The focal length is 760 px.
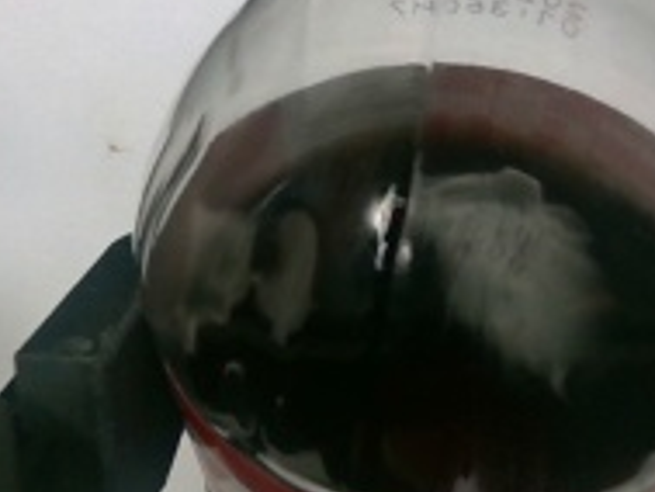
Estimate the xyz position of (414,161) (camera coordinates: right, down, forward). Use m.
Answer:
(0.007, -0.007, 0.060)

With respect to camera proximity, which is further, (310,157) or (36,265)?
(36,265)

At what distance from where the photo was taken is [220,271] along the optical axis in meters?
0.068

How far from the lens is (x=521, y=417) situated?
0.060 m

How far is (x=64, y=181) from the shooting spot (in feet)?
0.970

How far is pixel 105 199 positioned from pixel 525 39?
9.89 inches

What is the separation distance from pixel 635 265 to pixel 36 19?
14.42 inches

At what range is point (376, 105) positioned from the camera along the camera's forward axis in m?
0.061

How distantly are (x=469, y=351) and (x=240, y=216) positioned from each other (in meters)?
0.023

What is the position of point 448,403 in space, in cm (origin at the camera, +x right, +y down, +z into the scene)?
(1.0, 1.3, 6.0)

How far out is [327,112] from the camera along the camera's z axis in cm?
6.3

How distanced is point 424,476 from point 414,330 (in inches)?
0.48

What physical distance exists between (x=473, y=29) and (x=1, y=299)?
24.4 cm

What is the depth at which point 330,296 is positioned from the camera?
6.2cm

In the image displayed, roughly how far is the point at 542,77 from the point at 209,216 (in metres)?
0.031

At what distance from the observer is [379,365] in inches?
2.39

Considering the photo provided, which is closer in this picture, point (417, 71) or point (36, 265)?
point (417, 71)

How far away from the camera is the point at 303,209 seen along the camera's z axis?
0.063 meters

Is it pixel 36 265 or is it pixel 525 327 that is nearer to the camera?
pixel 525 327

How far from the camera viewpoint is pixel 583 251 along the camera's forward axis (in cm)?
6.0

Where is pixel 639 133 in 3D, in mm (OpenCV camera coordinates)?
(26, -9, 60)
